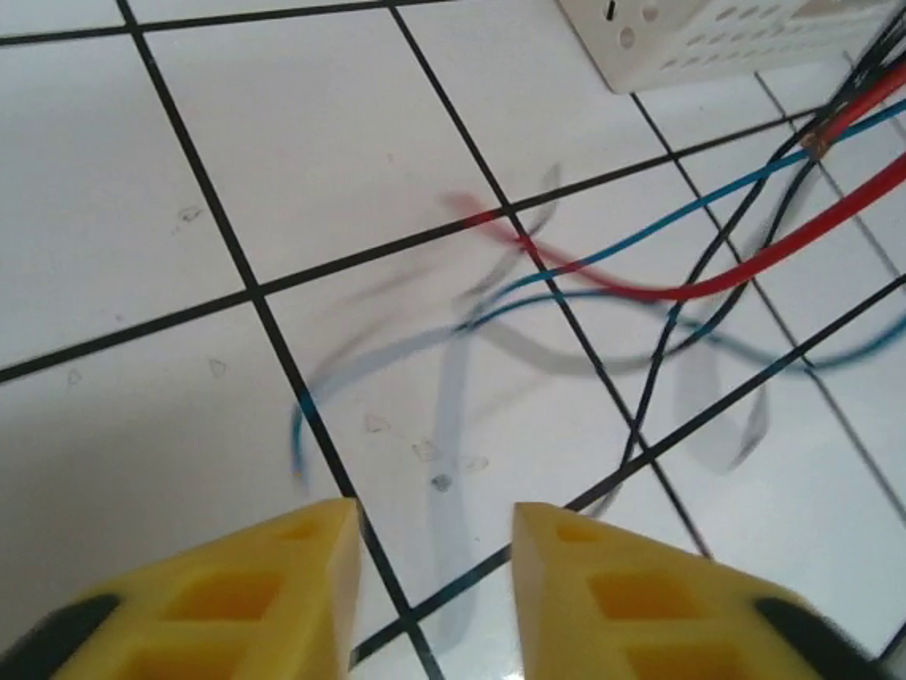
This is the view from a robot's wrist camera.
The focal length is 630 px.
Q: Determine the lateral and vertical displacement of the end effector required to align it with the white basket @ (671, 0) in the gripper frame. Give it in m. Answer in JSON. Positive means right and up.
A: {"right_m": 0.092, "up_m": 0.070}
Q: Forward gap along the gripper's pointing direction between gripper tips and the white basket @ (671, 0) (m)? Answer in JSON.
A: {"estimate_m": 0.200}
